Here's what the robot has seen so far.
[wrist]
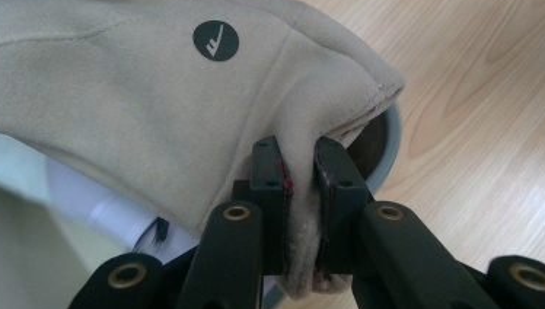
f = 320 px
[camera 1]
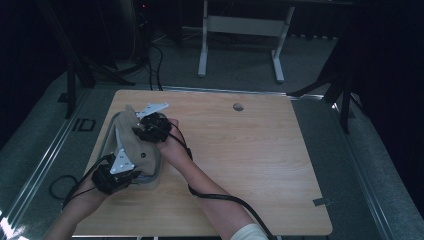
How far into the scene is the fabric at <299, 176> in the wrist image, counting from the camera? 9.5cm
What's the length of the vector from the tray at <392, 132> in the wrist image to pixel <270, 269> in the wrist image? 5.7cm
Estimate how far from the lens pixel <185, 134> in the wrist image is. 12.1cm
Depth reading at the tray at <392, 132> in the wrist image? 10.2cm
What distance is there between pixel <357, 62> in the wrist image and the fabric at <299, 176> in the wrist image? 6.4cm
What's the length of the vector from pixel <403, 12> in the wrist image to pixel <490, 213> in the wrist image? 15.9cm
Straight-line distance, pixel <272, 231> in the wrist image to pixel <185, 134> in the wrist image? 5.9cm
